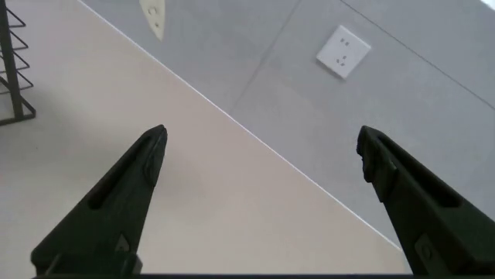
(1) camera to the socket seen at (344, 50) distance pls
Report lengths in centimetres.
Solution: Depth: 57.4 cm.
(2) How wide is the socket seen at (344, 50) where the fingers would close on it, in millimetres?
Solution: It's about 87 mm across.
